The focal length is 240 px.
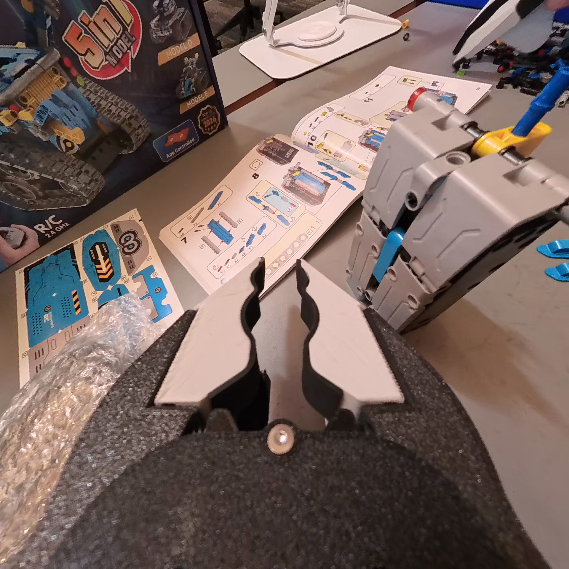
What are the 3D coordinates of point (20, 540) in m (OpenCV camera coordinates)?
(-0.110, 0.106, 0.099)

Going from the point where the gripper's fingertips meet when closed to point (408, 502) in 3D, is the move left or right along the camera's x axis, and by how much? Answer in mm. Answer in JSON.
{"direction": "right", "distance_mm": 22}

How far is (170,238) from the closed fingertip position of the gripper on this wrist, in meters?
0.14

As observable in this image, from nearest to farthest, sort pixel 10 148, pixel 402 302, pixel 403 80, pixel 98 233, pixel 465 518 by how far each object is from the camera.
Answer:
pixel 465 518 → pixel 402 302 → pixel 10 148 → pixel 98 233 → pixel 403 80

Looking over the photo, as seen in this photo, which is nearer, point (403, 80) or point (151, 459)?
point (151, 459)

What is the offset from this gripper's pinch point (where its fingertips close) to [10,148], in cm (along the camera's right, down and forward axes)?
(-21.8, -9.4, 3.8)

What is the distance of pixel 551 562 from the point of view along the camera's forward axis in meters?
0.11

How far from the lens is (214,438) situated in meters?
0.05

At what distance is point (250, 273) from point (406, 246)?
0.231 feet

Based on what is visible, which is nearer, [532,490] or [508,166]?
[508,166]

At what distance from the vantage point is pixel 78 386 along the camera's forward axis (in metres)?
0.13

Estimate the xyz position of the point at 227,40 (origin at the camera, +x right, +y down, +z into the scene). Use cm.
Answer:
(-49.7, -214.1, 209.1)

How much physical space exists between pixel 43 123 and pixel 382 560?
1.035 ft

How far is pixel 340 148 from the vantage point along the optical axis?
0.797 feet

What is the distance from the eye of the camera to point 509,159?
73 millimetres

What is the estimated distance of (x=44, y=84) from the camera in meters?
0.18

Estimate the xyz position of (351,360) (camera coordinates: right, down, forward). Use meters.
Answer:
(0.021, 0.024, 0.074)

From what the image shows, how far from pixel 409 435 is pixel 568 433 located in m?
0.15

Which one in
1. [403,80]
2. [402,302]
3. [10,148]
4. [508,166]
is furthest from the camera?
[403,80]

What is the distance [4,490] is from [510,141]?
24.5cm

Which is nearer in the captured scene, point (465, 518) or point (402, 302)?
point (465, 518)

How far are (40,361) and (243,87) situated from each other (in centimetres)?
40.5

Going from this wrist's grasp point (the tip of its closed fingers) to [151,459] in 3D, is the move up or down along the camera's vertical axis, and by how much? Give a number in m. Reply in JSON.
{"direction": "down", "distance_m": 0.050}

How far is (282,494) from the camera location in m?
0.04

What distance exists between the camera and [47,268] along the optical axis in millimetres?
235

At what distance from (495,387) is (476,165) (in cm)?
13.5

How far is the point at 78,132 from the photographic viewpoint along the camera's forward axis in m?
0.21
